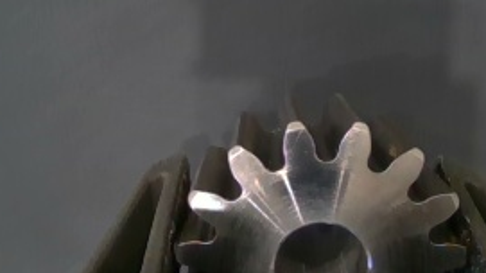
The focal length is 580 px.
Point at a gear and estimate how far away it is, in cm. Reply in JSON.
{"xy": [321, 259], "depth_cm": 10.7}
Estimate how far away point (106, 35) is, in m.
0.14
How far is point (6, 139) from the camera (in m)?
0.15
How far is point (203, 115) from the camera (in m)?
0.15
